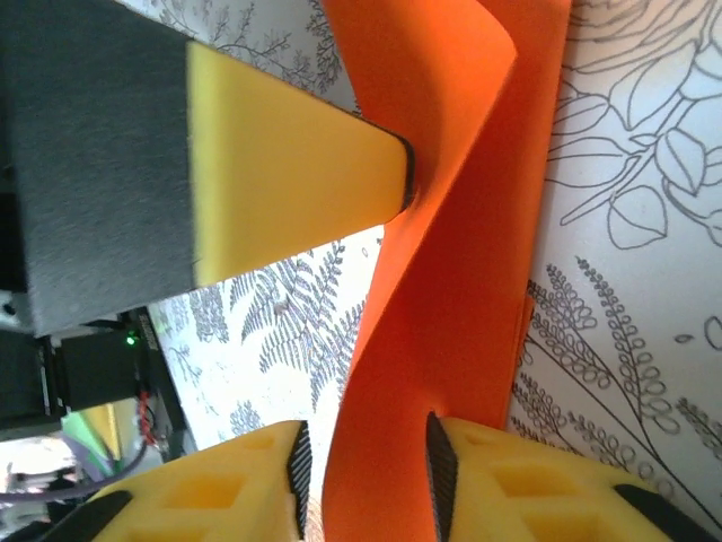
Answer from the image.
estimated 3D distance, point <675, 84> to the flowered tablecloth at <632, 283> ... 3 cm
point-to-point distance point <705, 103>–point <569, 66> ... 2 cm
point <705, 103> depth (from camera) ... 6 cm
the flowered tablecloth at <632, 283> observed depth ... 7 cm
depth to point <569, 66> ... 7 cm
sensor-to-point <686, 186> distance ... 6 cm
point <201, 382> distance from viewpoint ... 28 cm
